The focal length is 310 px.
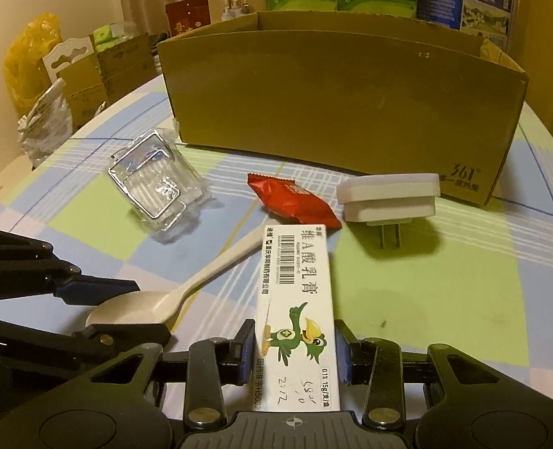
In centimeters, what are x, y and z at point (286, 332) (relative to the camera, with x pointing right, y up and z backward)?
(0.4, -4.6, -12.5)

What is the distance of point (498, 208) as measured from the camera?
22.9cm

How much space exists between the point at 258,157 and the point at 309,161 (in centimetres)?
5.3

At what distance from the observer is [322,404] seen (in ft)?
0.33

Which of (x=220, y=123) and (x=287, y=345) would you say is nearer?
(x=287, y=345)

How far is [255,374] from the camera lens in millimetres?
112

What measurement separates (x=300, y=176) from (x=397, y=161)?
8.9 centimetres

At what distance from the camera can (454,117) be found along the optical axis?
19.2 cm

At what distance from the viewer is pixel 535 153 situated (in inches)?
11.73

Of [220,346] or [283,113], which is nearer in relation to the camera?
[220,346]

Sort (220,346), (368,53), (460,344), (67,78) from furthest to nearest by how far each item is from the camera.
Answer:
(67,78), (368,53), (460,344), (220,346)

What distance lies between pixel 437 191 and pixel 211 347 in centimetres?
16.1

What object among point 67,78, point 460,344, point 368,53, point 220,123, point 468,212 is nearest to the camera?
point 460,344

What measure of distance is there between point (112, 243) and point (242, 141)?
16.0cm

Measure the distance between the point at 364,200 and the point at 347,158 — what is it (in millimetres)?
99

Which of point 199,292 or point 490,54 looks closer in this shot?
point 199,292

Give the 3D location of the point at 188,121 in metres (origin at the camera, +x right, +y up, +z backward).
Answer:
(-0.098, 0.115, -0.318)

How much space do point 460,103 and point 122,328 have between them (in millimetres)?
259

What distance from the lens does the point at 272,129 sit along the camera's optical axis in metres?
0.28

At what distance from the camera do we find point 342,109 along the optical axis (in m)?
0.23

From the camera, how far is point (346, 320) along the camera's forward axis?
0.17m

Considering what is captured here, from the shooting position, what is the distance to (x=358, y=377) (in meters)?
0.09

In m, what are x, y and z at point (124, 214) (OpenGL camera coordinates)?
(-0.142, 0.012, -0.263)
